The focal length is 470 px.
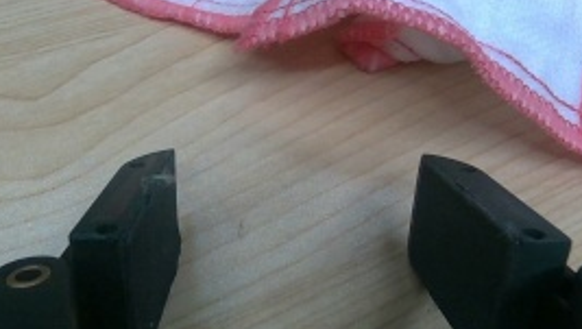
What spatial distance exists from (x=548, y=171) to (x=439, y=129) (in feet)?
0.092

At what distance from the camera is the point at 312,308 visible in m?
0.101

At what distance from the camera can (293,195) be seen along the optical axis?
0.375 ft

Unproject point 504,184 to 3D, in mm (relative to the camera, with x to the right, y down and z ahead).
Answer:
(52, 5, 121)

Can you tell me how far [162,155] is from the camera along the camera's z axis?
91 mm

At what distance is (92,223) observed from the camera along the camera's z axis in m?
0.068

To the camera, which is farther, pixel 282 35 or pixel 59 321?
pixel 282 35

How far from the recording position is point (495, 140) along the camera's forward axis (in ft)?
0.417

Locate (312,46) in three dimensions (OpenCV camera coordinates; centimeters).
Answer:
(0.6, -3.4, 13.9)

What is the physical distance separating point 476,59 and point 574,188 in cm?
4.1

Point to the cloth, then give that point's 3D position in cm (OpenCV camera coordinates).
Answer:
[489,11], at (4.7, -3.7, 11.8)

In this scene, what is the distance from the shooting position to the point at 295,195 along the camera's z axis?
0.114 metres

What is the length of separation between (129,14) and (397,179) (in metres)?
0.093

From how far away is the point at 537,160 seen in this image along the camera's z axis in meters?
0.125

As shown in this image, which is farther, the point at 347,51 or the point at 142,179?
the point at 347,51

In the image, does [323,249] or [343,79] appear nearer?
[323,249]

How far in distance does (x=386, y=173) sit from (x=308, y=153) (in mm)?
20

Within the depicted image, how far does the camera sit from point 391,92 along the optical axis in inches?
5.22
